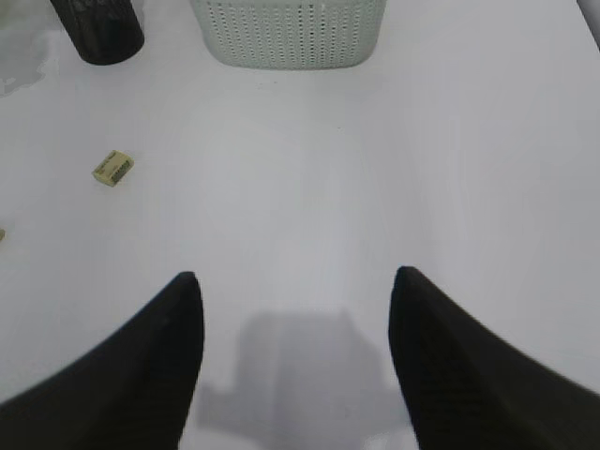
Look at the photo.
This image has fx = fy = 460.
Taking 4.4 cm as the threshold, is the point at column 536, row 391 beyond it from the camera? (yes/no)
yes

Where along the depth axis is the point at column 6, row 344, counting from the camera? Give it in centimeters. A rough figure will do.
It's roughly 34 cm from the lens.

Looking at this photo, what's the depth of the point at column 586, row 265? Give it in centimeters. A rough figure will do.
Close to 35 cm.

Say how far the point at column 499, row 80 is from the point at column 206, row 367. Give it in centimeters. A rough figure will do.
Around 38 cm, point to point.

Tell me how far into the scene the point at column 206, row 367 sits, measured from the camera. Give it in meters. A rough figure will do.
Roughly 0.32 m from the viewpoint.

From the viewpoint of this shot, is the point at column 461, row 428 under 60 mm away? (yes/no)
no

